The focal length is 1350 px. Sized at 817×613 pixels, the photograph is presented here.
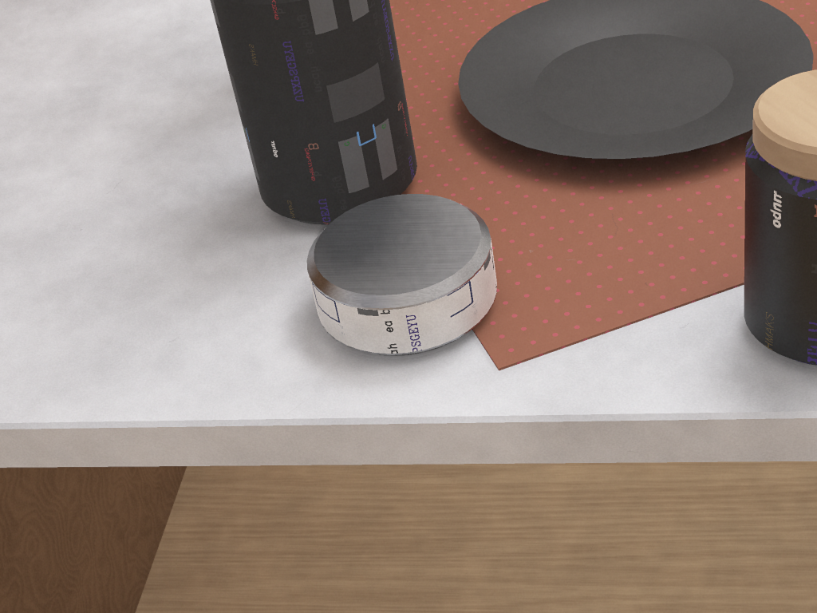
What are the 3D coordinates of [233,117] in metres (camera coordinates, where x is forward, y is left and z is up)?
(0.800, 0.104, 0.112)

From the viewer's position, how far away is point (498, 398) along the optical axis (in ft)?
1.89

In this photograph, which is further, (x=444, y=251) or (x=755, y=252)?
(x=444, y=251)

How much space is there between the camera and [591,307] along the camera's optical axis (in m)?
0.61

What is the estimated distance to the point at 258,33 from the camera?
2.049 ft

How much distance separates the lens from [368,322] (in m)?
0.59

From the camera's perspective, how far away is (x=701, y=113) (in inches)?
28.28

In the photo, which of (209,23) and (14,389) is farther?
(209,23)

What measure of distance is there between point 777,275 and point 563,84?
257 mm

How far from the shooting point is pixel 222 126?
0.79 meters

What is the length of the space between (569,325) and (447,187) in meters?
0.13

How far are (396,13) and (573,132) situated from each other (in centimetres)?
20.8

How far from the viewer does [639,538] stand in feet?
4.96

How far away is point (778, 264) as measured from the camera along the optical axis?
537 millimetres

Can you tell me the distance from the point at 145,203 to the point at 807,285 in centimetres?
36.9

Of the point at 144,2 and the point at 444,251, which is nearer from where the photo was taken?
the point at 444,251

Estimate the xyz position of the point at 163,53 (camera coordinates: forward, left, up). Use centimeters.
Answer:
(87.8, 16.0, 16.4)
